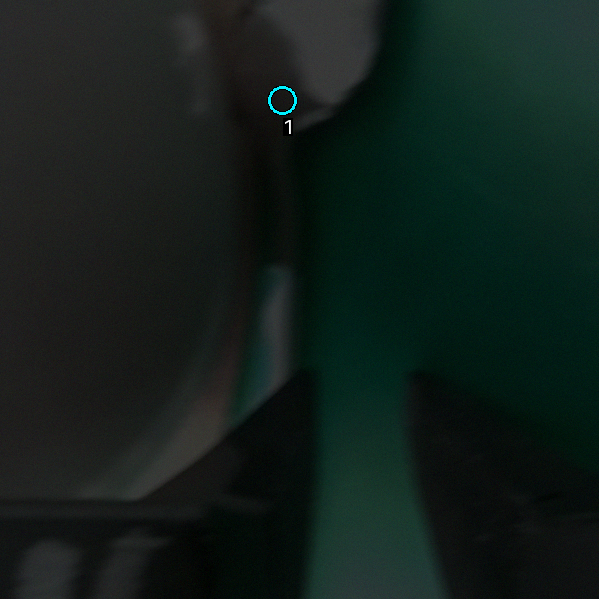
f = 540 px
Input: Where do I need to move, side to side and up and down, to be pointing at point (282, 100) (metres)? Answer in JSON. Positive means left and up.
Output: {"left_m": 0.017, "up_m": 0.056}
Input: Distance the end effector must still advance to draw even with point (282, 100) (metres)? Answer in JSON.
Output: {"answer_m": 0.018}
